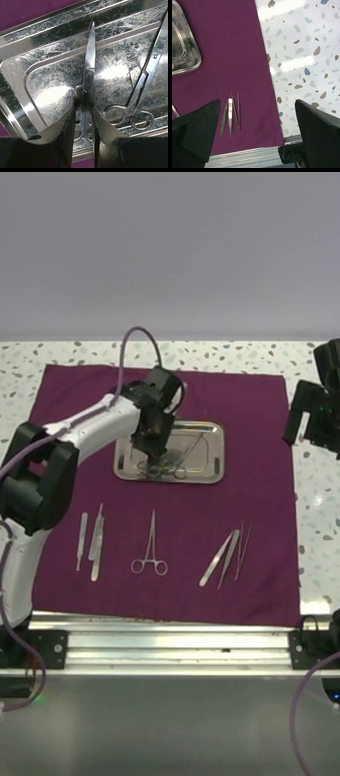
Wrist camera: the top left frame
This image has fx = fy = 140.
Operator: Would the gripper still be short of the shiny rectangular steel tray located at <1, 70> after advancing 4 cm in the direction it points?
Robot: No
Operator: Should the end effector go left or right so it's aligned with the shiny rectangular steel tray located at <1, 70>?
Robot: Left
